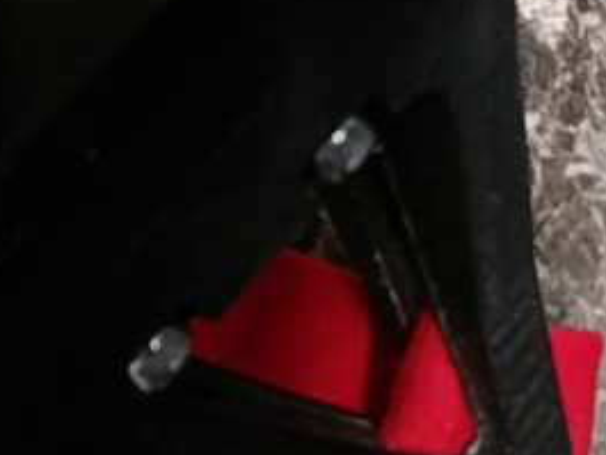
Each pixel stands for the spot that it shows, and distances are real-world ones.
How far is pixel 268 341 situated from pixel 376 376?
0.02m

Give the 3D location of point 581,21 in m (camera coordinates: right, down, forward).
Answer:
(0.044, -0.034, 0.118)

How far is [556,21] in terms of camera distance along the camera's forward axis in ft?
0.39

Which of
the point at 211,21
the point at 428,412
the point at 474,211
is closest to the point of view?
the point at 211,21

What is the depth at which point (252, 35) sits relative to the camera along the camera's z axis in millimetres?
50

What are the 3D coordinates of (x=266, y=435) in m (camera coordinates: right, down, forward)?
(-0.004, 0.019, 0.070)

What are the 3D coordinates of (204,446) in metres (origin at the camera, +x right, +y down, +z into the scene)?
(-0.008, 0.018, 0.063)

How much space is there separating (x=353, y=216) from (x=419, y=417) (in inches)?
1.06

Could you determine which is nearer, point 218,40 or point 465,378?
point 218,40

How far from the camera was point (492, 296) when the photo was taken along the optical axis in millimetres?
77

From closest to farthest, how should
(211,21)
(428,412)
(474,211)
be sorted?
(211,21) < (474,211) < (428,412)

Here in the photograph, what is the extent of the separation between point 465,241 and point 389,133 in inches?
0.50

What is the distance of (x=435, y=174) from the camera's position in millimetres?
70

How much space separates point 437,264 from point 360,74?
27 millimetres

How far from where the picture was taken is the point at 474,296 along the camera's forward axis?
0.251ft

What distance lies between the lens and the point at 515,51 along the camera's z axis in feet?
0.21

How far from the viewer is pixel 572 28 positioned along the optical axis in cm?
11.8

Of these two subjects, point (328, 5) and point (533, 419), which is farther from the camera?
point (533, 419)

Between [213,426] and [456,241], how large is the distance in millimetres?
28

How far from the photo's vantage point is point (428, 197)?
72mm

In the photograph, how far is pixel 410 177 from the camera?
0.235 ft
